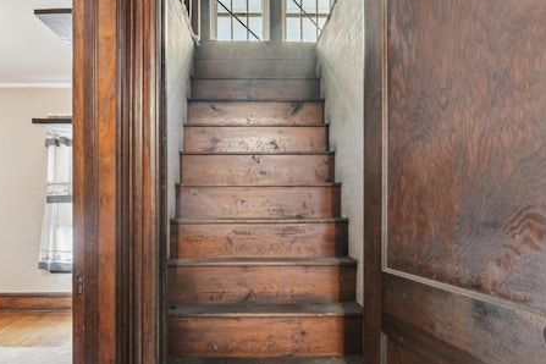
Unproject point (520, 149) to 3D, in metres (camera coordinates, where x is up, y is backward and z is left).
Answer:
(0.07, -0.96, -0.52)

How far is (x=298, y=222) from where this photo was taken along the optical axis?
250 cm

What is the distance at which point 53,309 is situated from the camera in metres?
4.50

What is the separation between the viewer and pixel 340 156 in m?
2.74

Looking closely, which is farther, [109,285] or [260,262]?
[260,262]

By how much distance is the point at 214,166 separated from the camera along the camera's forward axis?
9.47ft

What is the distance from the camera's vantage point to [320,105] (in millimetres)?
3317

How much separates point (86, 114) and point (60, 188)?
10.7ft

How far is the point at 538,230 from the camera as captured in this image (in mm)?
920

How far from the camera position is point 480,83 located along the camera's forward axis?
108 centimetres

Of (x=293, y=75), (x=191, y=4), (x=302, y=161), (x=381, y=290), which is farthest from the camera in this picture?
(x=191, y=4)

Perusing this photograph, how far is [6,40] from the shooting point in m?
3.37

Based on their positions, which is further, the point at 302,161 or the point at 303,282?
the point at 302,161

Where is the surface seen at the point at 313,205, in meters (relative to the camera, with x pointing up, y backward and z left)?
(-0.15, -2.74, -0.24)

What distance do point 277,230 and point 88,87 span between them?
4.51 ft

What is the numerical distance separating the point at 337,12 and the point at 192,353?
2251 mm

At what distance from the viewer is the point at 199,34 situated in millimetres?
5145

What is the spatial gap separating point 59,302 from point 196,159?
2.72 metres

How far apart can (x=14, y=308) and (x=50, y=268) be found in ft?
2.44

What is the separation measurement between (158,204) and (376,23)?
3.22 ft

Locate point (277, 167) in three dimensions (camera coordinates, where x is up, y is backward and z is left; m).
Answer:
(0.09, -2.90, -0.03)

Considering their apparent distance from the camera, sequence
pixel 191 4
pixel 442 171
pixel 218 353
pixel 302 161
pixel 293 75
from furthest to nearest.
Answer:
pixel 191 4
pixel 293 75
pixel 302 161
pixel 218 353
pixel 442 171
